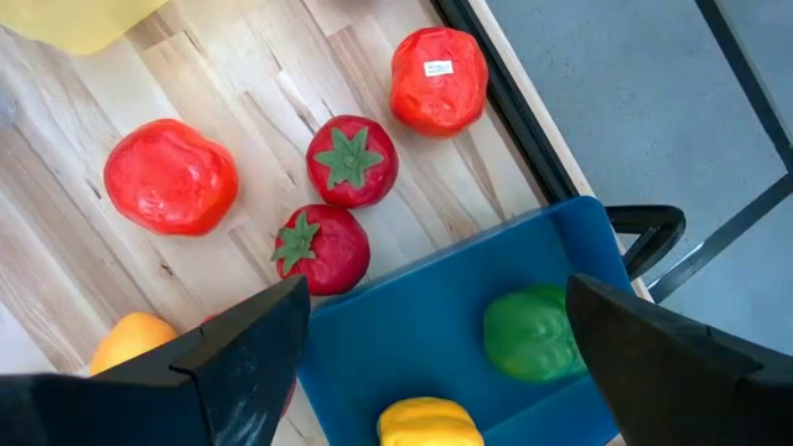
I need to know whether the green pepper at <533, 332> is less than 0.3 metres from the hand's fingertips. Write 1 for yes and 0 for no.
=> 1
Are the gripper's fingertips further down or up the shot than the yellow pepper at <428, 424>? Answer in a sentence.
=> The gripper's fingertips are further up in the shot.
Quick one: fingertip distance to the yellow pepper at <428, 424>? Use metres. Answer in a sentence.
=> It measures 0.222 metres.
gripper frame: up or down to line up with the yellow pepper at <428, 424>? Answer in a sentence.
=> Move down.
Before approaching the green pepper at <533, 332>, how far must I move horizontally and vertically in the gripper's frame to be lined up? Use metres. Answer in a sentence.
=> The gripper should go 0.083 metres right and 0.118 metres down.
